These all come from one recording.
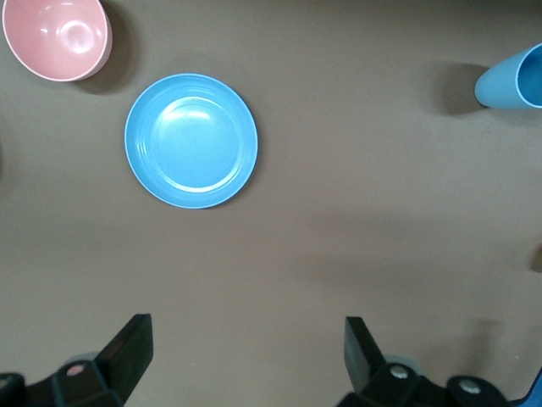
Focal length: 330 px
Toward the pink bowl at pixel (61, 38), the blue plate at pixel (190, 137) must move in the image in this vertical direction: up.
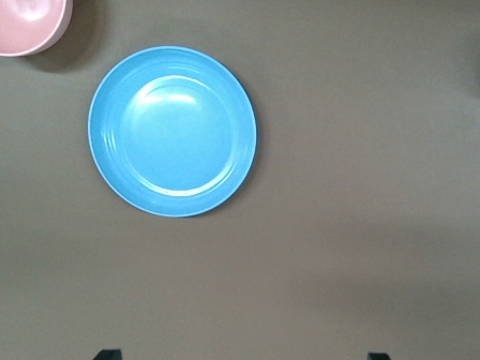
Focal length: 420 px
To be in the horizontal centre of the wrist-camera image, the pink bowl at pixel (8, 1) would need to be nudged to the right.
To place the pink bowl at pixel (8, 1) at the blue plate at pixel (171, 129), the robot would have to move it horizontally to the right in the image.
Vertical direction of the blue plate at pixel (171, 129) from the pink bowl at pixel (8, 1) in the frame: down
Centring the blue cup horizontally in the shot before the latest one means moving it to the left.
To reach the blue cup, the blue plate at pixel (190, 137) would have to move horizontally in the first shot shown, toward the right.
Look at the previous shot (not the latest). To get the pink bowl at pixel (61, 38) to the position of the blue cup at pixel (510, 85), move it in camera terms 23.9 inches right, 3.5 inches down and 2.3 inches back.
